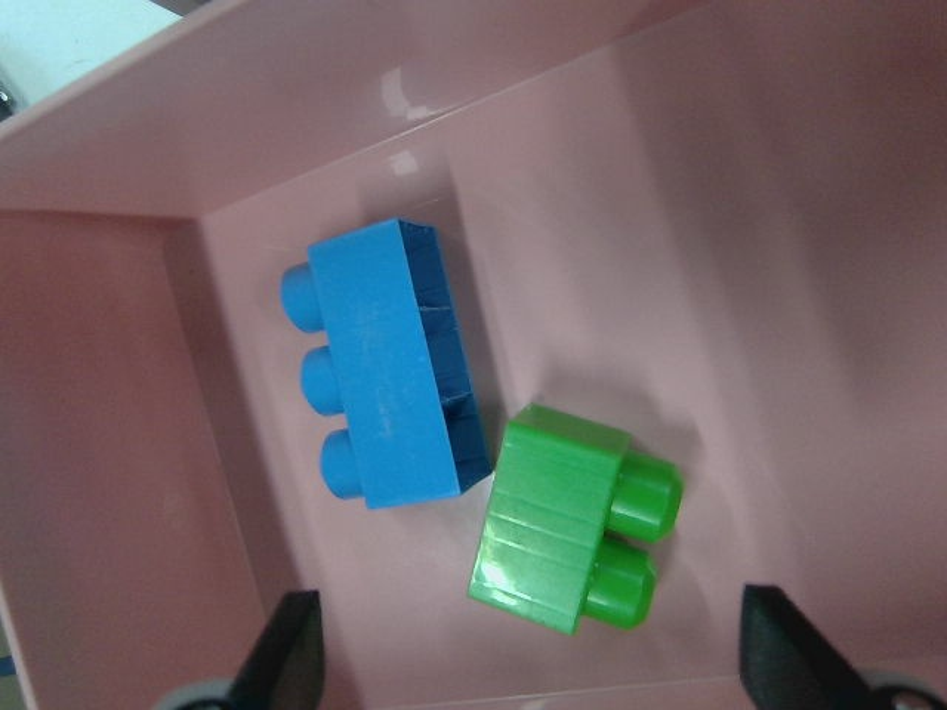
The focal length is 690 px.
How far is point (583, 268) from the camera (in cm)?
24.1
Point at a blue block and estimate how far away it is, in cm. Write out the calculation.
Pixel: (389, 370)
Edge pixels: (351, 233), (414, 502)
Size in the image = √((414 - 351)² + (502 - 233)²) = 276 px
Physical size ≈ 9.4 cm
Distance from the camera = focal length · physical size / size in the image = 690 · 9.4 / 276 = 23.5 cm
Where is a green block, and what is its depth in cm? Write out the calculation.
Pixel: (570, 484)
Edge pixels: (546, 625), (604, 426)
Size in the image = √((604 - 546)² + (625 - 426)²) = 207 px
Physical size ≈ 6.8 cm
Distance from the camera = focal length · physical size / size in the image = 690 · 6.8 / 207 = 22.7 cm
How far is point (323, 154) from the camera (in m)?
0.260
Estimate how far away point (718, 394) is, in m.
0.231
